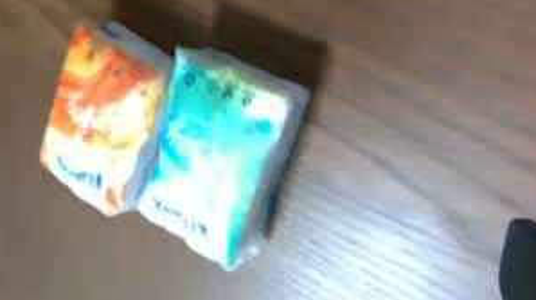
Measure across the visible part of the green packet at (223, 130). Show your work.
True span ≈ 7.3 cm
Opposite edges: (186, 242), (245, 65)
Apparent span = √((245 - 186)² + (242 - 65)²) = 187 px
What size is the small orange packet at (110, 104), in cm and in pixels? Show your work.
True span ≈ 7.8 cm
Opposite edges: (85, 199), (130, 31)
Apparent span = √((130 - 85)² + (199 - 31)²) = 174 px
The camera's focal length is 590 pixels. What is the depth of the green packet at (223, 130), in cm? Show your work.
Depth = focal length · true span / apparent span = 590 · 7.3 / 187 = 23.0 cm
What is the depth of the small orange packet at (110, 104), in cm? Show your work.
Depth = focal length · true span / apparent span = 590 · 7.8 / 174 = 26.4 cm
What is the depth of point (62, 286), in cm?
31.9
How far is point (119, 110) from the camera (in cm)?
24.3
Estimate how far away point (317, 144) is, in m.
0.232
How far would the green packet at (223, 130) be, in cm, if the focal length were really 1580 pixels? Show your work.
Depth = focal length · true span / apparent span = 1580 · 7.3 / 187 = 61.7 cm
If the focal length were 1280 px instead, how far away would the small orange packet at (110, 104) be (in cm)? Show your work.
Depth = focal length · true span / apparent span = 1280 · 7.8 / 174 = 57.4 cm
